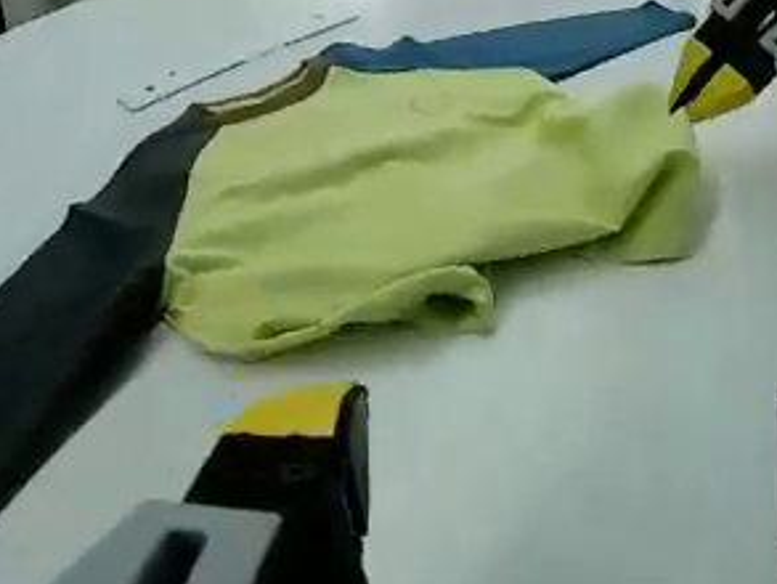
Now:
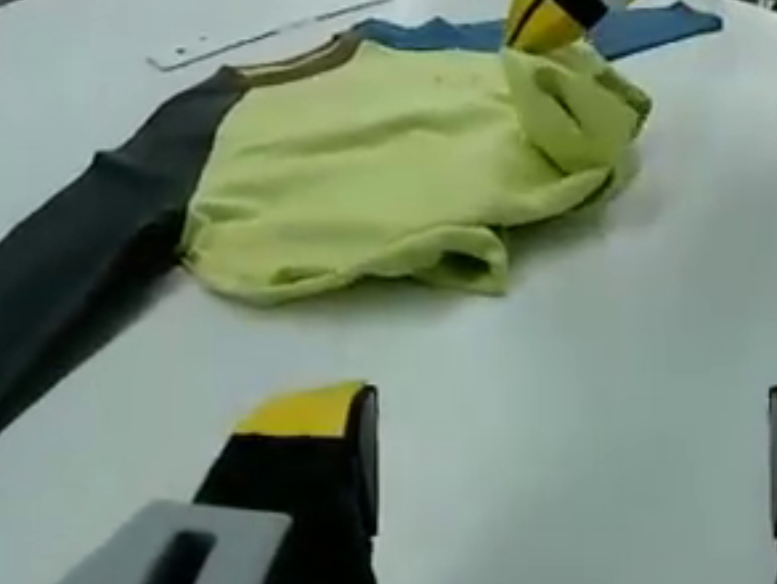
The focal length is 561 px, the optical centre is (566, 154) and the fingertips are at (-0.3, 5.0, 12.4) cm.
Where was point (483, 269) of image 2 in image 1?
[468, 309]
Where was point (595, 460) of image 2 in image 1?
[597, 492]
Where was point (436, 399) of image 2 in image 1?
[432, 445]
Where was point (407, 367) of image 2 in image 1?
[400, 414]
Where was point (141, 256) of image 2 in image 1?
[125, 314]
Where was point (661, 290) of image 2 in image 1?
[652, 312]
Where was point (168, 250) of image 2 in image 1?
[151, 307]
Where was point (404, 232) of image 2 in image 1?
[389, 277]
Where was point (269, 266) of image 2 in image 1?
[252, 320]
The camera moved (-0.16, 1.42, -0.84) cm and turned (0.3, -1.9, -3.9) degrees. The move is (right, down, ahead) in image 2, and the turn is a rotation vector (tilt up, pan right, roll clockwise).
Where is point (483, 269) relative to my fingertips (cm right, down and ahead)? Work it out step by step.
Same point in image 1: (468, 309)
Lens distortion: too large to triangulate
Depth by eye ≈ 25.5 cm
Right of the camera = (x − centre x) × depth ÷ focal length = (483 − 566) × 25.5 ÷ 561 = -3.8 cm
Down from the camera = (y − centre y) × depth ÷ focal length = (269 − 154) × 25.5 ÷ 561 = 5.2 cm
Offset = (right, down, depth) − fingertips = (-3.8, 5.2, 25.5) − (-0.3, 5.0, 12.4) = (-3.5, 0.2, 13.1) cm
If I closed now, would that point be between the fingertips? no
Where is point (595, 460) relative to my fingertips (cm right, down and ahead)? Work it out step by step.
Same point in image 1: (597, 492)
Lens distortion: too large to triangulate
Depth by eye ≈ 18.0 cm
Right of the camera ≈ 1.0 cm
Down from the camera ≈ 11.0 cm
Offset = (right, down, depth) − fingertips = (1.0, 11.0, 18.0) − (-0.3, 5.0, 12.4) = (1.3, 6.0, 5.6) cm
If I closed now, would that point be between the fingertips? no
